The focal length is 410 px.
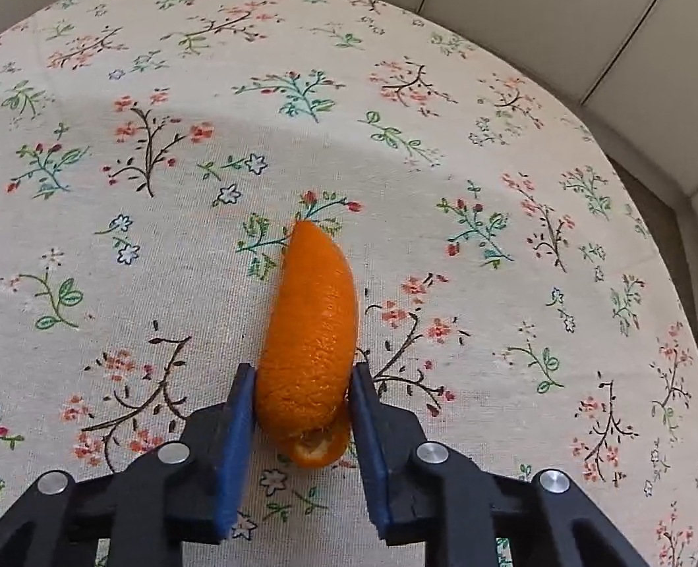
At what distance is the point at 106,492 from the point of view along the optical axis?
64 mm

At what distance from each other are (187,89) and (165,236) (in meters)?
0.084

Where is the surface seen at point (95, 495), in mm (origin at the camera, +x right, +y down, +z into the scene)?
(-50, 44, 63)

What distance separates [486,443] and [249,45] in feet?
0.767

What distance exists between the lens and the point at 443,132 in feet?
0.682

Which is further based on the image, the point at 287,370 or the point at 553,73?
the point at 553,73

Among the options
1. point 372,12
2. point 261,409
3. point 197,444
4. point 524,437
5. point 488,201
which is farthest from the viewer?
point 372,12

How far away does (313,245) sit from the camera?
5.57 inches

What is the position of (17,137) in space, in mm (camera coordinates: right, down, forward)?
(-160, -72, 140)

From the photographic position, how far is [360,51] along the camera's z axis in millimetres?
222

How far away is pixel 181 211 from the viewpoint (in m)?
0.150

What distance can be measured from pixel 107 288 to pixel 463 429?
0.464 ft

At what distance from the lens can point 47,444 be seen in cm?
9.8

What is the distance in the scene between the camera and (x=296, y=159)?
17.1cm

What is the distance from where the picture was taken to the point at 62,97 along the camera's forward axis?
0.506ft

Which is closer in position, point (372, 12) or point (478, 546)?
point (478, 546)

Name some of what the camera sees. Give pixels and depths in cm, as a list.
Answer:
- orange peel [312, 330]: 11.6 cm
- floral cloth [114, 172]: 14.8 cm

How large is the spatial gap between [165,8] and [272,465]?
11.15 inches
